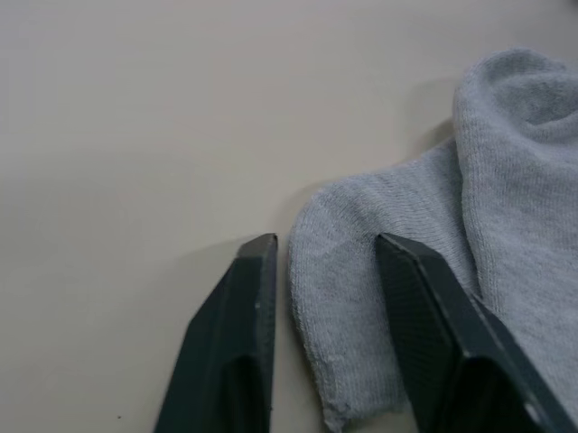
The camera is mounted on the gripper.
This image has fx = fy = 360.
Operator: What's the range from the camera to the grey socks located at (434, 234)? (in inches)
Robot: 4.1 inches.
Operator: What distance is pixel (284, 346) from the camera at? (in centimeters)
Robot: 8.8 centimeters.
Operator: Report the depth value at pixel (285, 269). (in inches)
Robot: 3.8 inches.
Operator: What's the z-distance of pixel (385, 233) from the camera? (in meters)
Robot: 0.098 meters.
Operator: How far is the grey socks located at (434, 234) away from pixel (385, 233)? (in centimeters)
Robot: 1.9 centimeters.
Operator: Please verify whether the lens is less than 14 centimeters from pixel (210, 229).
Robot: Yes.
